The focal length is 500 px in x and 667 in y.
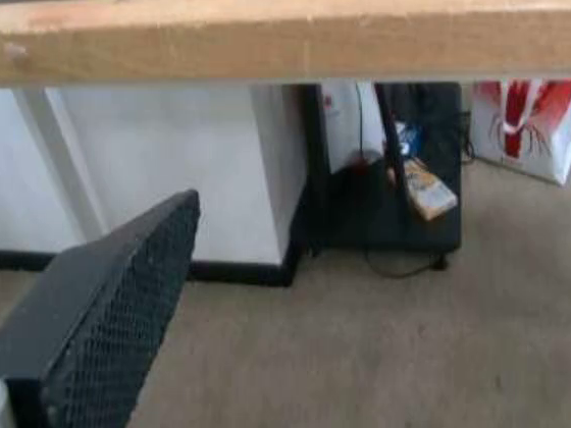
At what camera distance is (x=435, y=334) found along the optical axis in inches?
39.30

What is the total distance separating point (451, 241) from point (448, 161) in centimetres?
24.0

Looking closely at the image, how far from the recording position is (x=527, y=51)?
167 millimetres

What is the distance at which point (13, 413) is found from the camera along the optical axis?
0.07 m

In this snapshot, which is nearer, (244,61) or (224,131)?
(244,61)

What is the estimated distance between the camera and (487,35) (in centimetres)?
17.0

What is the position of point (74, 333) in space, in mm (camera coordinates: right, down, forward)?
(-30, 13, 78)

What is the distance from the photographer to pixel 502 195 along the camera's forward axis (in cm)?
124.4

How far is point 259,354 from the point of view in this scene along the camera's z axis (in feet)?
3.48

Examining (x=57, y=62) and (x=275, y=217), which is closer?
(x=57, y=62)

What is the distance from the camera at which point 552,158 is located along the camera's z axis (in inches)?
47.68

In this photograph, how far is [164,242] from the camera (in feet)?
0.34

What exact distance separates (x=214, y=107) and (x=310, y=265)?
377 millimetres

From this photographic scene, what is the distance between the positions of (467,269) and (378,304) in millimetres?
220

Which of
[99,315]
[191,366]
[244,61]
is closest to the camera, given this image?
[99,315]

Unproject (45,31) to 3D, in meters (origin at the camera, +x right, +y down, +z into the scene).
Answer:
(-0.110, -0.064, 0.242)

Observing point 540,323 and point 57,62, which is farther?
point 540,323

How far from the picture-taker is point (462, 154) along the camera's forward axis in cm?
138.2

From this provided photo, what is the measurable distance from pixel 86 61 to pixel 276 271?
0.94 meters

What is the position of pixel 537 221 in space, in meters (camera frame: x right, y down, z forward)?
(0.628, 0.017, 1.156)

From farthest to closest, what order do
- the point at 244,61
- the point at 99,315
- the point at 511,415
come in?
the point at 511,415 → the point at 244,61 → the point at 99,315

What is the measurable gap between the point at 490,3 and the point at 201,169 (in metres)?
0.96

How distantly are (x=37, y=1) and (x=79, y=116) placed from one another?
909mm
